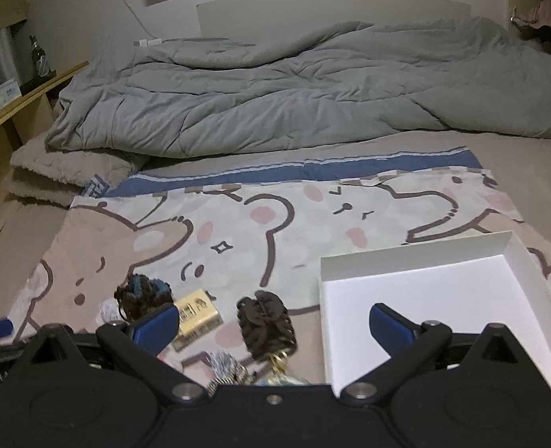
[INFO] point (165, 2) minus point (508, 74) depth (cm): 23
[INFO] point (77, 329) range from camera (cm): 38
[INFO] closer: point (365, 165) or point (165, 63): point (365, 165)
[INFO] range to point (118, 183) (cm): 68
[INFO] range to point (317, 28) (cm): 87
